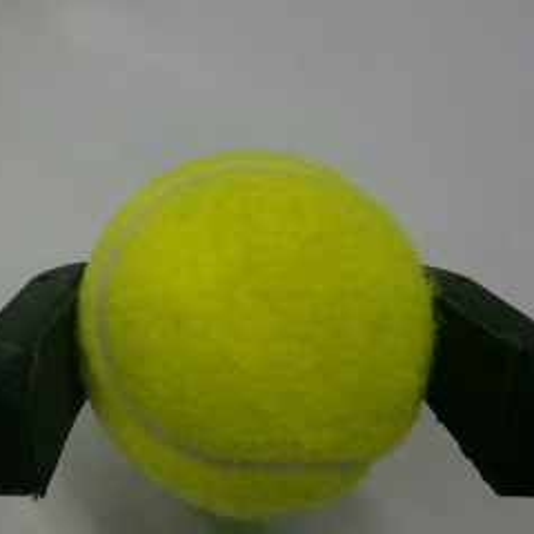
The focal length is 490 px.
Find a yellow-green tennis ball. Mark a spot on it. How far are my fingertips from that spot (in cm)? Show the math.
Where the fingertips would meet: at (244, 294), depth ≈ 11.2 cm
Yellow-green tennis ball: at (256, 308), depth ≈ 7.0 cm
Forward = object depth − fingertip depth = 7.0 − 11.2 = -4.2 cm
Right of the fingertips ≈ -0.1 cm
Down from the fingertips ≈ 0.0 cm
Straight-line distance = √(forward² + right² + down²) = √((-4.2)² + (-0.1)² + 0.0²) = 4.2 cm
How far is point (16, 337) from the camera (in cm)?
6.9
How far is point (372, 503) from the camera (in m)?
0.126
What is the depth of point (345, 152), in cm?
18.5
